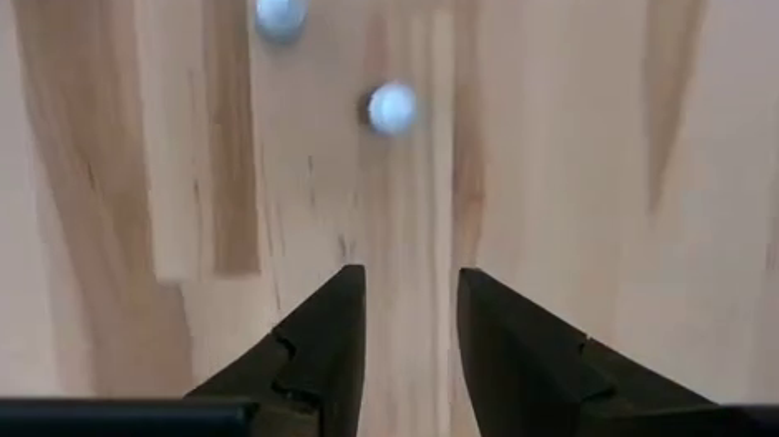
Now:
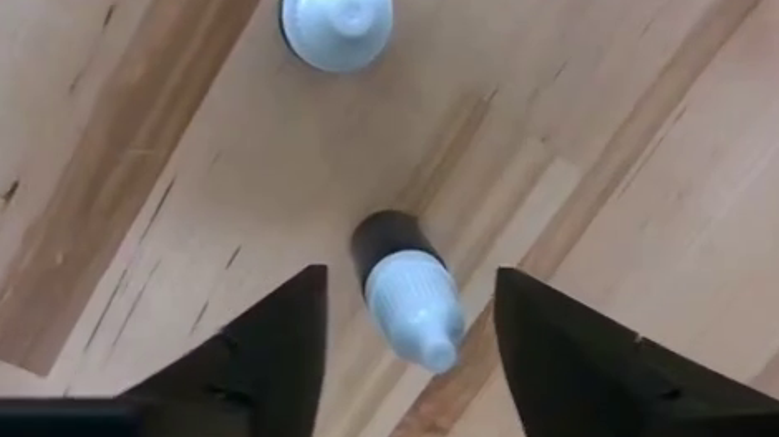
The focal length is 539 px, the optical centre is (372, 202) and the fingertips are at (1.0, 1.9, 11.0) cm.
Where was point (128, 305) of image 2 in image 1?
[276, 215]
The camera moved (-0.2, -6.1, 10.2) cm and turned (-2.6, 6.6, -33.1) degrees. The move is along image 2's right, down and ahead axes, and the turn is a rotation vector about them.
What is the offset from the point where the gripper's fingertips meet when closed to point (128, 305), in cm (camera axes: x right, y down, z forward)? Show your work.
Same point in image 1: (276, 215)
Lens distortion: small
Without the rotation = (276, 215) rotated by (2.6, -6.6, 33.1) degrees = (229, 118)
Disparity in y = 118 - 305 = -187 px
Pixels from centre = 118 - 202 = -84 px
Depth = (focal length × move down - pixels from centre × move ahead) / disparity = (539 × (-6.1) - (-84) × 10.2) / (-187) = (-3287.9 - (-856.8)) / (-187) = -2431.1 / (-187) = 13.0 cm
Right of the camera = (x - centre x) × depth / focal length = (128 - 372) × 13.0 / 539 = -5.9 cm
Down from the camera = (y - centre y) × depth / focal length = (305 - 202) × 13.0 / 539 = 2.5 cm
From the fingertips = (right, down, depth) - fingertips = (-5.9, 2.5, 13.0) - (1.0, 1.9, 11.0) = (-6.9, 0.6, 2.0) cm
Between the fingers? no
